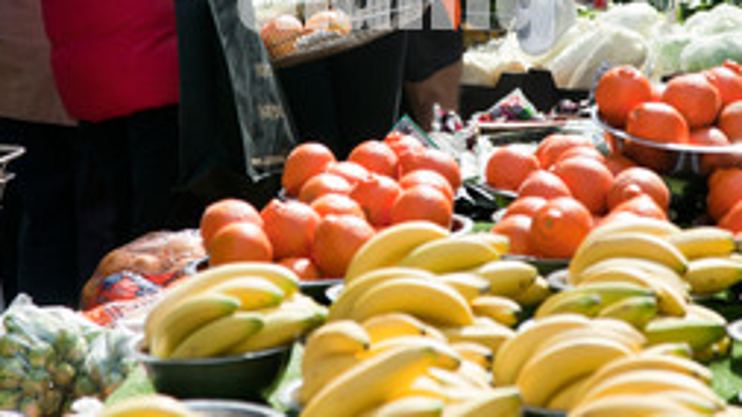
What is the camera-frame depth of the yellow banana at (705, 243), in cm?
264.8
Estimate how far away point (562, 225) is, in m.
2.674
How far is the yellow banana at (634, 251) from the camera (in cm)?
249.6
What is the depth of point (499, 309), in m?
2.416
